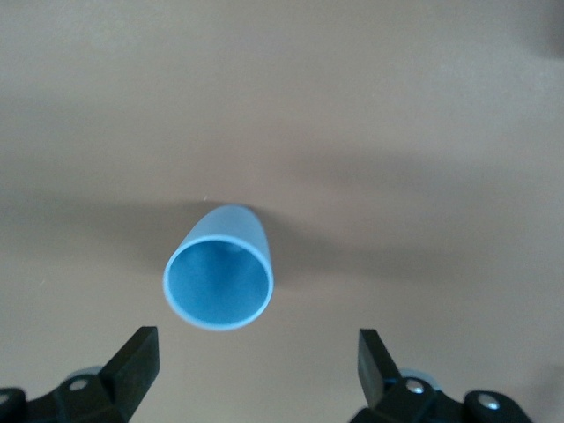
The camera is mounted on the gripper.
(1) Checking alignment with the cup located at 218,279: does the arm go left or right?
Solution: left
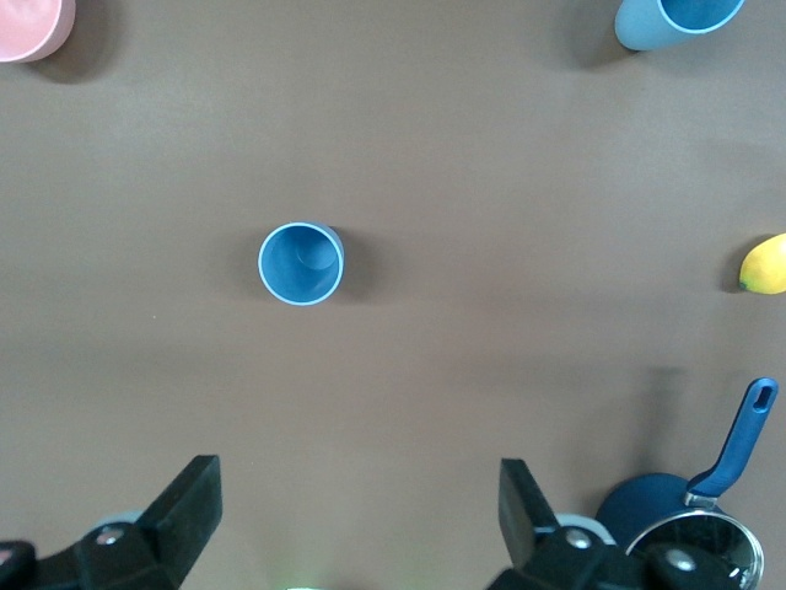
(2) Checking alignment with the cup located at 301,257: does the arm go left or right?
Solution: left
